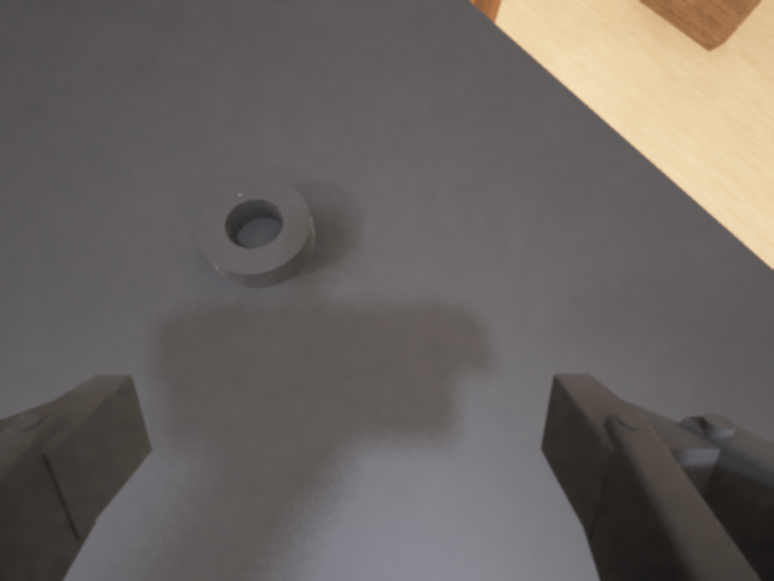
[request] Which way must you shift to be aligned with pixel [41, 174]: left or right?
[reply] left
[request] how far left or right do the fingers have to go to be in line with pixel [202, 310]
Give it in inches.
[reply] 3.6 to the left
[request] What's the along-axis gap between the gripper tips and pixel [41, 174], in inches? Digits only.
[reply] 6.9
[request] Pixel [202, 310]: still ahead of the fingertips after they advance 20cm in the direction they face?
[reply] Nope.
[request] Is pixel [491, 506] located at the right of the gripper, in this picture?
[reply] Yep.
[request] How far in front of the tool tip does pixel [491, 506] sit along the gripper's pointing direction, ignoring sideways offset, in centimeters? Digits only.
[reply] 5.8
